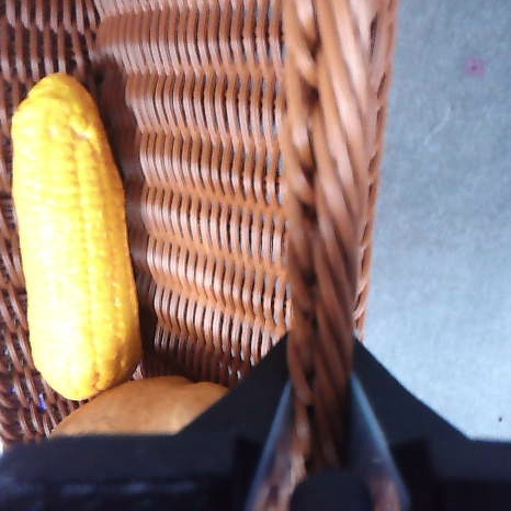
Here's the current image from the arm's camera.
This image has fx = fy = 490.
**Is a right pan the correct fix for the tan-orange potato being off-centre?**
No.

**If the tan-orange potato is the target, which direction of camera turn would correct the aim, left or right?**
Left.

